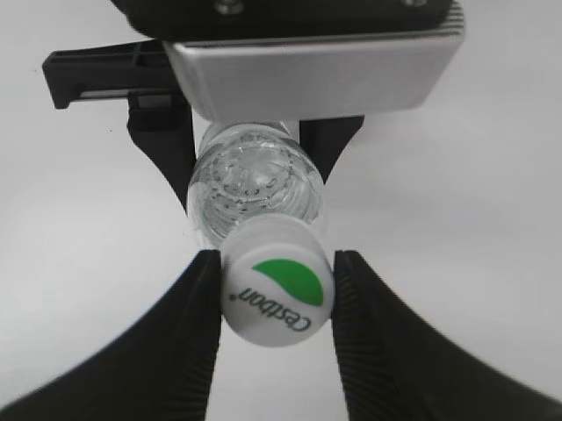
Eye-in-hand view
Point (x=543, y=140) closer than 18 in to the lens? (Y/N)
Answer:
Y
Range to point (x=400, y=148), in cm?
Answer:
27.8 cm
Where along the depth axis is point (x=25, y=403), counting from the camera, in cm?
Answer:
5.9 cm
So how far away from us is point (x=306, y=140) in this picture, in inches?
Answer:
8.0 in
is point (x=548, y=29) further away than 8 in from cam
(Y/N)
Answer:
Y
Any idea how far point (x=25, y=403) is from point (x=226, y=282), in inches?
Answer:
2.2 in
